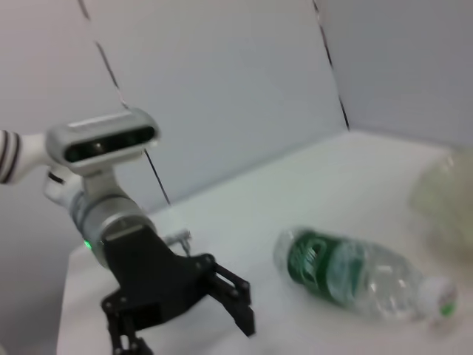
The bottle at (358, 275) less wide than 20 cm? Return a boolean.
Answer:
true
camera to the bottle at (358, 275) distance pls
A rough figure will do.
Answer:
about 38 cm
